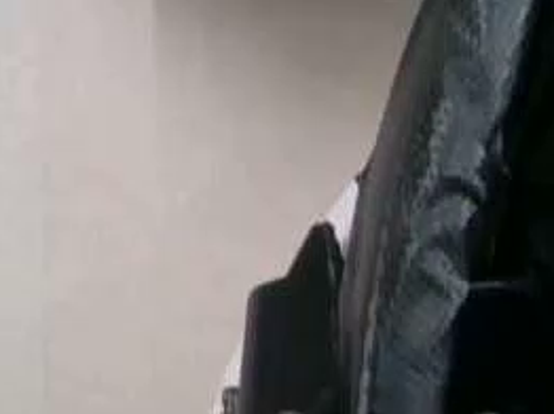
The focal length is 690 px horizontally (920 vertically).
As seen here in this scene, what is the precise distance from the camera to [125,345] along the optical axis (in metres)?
0.516

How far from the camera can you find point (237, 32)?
1.482 feet

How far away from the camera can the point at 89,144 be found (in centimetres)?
45.7

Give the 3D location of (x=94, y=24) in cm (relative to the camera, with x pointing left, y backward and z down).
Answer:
(11.2, -43.1, -8.4)

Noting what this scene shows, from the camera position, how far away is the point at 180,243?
0.496 metres

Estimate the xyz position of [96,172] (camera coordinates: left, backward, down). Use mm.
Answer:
(121, -464, -17)

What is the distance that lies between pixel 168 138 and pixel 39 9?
0.329 feet

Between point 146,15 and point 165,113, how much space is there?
50 millimetres

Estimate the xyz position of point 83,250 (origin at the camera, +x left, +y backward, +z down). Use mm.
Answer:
(135, -482, 24)

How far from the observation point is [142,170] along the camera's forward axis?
1.545 feet

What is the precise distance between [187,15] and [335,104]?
0.113 m

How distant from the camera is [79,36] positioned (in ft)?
1.416

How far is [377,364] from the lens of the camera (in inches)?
3.65

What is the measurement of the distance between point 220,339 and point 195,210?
87mm

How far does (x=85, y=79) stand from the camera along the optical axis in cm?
44.1

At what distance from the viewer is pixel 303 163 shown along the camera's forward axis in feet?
1.623

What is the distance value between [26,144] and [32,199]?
0.030 m
